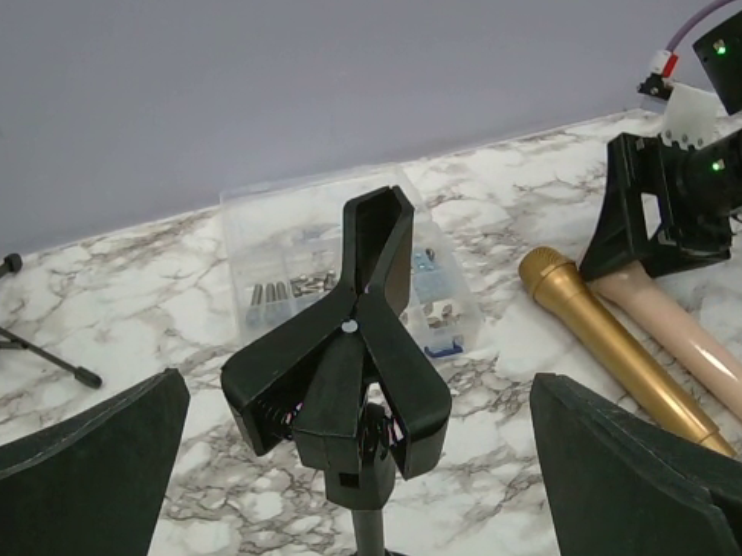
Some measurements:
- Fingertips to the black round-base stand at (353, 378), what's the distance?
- Something like 1.8 cm.
